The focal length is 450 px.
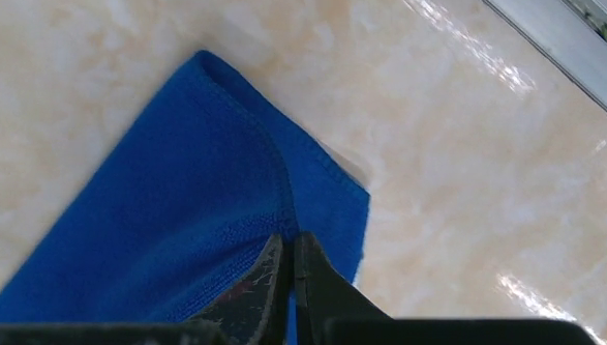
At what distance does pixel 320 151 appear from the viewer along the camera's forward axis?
218mm

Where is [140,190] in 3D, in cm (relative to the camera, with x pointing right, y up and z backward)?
(-8.2, -0.9, -22.4)

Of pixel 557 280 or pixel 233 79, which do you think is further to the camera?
pixel 557 280

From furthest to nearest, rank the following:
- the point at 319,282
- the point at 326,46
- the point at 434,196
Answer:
the point at 434,196
the point at 326,46
the point at 319,282

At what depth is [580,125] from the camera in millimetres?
207

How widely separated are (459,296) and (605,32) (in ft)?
0.498

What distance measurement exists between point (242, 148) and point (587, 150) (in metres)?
0.164

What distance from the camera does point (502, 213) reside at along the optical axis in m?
0.227

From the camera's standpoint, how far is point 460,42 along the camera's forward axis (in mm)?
196

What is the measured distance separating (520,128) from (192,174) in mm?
157

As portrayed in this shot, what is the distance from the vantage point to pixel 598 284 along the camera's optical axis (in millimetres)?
240

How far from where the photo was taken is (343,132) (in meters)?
0.214

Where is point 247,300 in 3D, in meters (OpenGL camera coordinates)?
(-0.011, -0.025, -0.087)

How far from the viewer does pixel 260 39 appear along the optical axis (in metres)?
0.200

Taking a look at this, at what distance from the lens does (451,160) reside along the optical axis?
0.711ft

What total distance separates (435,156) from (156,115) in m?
0.135

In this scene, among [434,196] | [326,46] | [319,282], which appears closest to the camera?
[319,282]

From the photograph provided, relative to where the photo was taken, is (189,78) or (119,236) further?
(119,236)

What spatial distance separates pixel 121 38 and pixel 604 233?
0.257 meters

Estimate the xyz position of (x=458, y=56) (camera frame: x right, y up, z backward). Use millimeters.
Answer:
(69, 52, -198)

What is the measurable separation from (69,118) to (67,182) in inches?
1.40

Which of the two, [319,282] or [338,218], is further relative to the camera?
[338,218]

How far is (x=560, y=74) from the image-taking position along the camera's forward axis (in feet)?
0.653
